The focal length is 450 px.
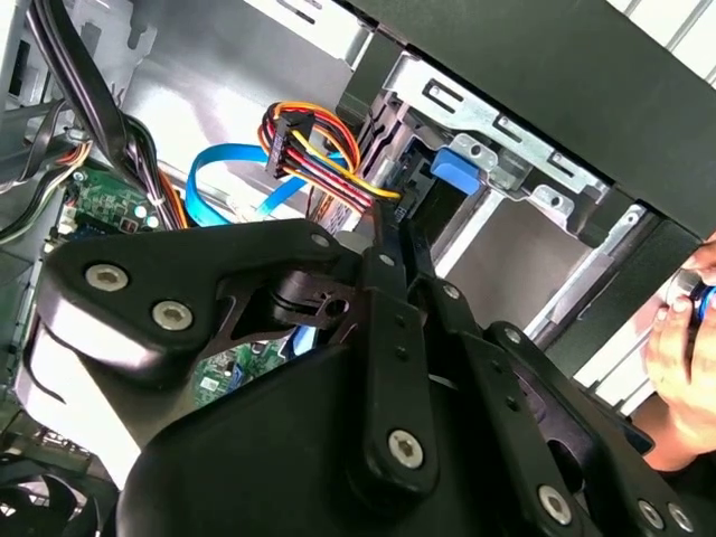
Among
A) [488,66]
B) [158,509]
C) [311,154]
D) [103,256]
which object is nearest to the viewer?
[158,509]

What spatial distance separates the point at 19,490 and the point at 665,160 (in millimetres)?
427

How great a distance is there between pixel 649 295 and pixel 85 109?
0.224 meters

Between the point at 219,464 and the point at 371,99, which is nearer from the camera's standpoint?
the point at 219,464

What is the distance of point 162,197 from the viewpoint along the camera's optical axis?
0.772 ft

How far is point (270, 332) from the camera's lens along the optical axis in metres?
0.116

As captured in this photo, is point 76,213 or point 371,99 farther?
point 76,213

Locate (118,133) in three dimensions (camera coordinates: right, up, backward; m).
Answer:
(-0.101, 0.056, -0.187)

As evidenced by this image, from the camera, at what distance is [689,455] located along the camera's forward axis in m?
0.492

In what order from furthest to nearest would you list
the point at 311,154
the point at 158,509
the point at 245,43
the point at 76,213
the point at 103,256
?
the point at 76,213, the point at 245,43, the point at 311,154, the point at 103,256, the point at 158,509

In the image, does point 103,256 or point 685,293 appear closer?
point 103,256

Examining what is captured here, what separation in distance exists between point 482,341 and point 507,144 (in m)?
0.066

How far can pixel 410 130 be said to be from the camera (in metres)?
0.159

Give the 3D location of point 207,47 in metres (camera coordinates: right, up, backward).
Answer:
(-0.092, 0.134, -0.271)

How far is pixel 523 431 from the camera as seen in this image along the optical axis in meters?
0.081

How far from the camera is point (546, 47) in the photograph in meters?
0.120

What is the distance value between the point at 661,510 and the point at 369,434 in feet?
0.198

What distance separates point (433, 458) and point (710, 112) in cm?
13.5

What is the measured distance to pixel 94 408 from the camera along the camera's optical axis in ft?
0.231

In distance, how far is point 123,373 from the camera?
0.071 m

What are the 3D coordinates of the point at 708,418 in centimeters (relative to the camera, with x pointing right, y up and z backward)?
(30.5, -13.4, -38.0)

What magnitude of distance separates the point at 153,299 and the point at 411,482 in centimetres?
5.0

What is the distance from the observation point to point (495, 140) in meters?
0.136
